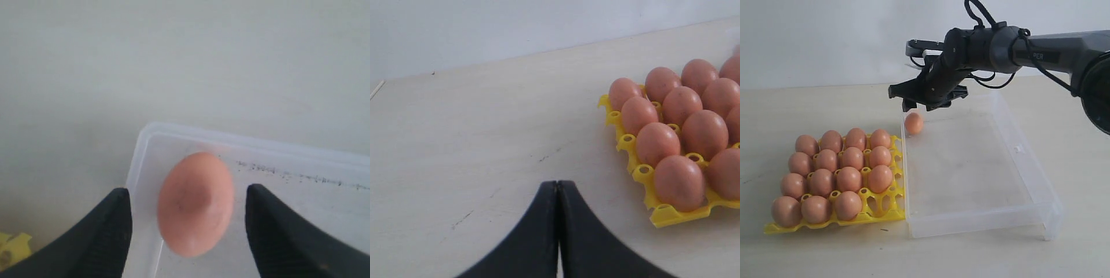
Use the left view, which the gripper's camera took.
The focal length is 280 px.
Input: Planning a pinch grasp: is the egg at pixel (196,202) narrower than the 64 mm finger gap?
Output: yes
